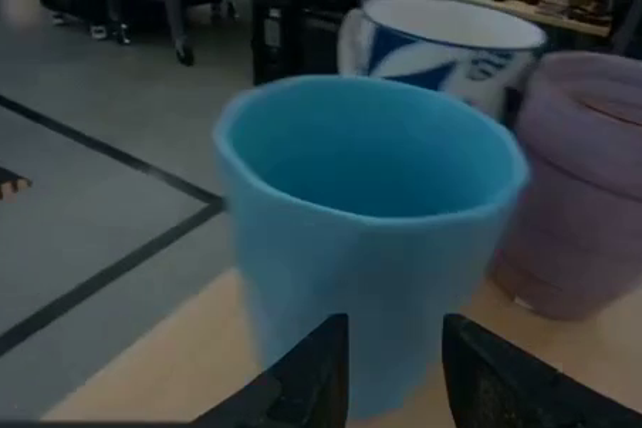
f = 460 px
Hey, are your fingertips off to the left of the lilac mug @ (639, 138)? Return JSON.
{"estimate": true}
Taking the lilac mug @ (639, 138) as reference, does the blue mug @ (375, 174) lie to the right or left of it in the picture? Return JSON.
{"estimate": "left"}
